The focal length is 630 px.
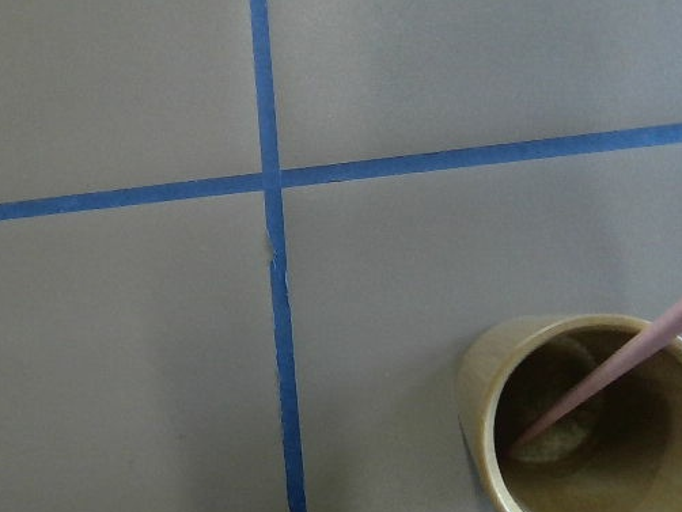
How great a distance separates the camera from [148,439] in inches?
13.90

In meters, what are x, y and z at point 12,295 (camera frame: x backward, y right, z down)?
(-0.369, -0.193, 0.023)

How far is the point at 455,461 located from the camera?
33.3 cm

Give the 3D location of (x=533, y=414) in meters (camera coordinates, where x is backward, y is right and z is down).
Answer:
(-0.322, 0.099, 0.082)

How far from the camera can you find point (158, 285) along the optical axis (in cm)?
36.0

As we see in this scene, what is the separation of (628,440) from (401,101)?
0.21 m

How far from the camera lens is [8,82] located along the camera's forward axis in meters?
0.38

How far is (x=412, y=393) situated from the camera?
33.8 cm

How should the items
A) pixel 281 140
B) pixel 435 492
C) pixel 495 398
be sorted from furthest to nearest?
pixel 281 140 > pixel 435 492 > pixel 495 398

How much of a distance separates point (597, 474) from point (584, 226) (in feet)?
0.42

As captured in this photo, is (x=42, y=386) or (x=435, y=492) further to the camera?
(x=42, y=386)

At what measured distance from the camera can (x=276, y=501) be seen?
34.2 cm

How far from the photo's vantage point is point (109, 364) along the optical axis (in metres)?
0.36

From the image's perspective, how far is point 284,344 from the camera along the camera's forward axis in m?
0.35

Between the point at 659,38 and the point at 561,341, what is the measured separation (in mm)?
170

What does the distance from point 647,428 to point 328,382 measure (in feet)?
0.52

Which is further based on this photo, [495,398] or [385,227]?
[385,227]

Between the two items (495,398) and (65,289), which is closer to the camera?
(495,398)

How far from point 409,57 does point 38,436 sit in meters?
0.30

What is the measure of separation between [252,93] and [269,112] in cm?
1.5

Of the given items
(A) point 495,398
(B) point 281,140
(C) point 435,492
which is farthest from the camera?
(B) point 281,140

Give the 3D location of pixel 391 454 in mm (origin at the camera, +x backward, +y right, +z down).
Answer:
(-337, 28, 108)

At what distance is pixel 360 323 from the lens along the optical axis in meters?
0.34
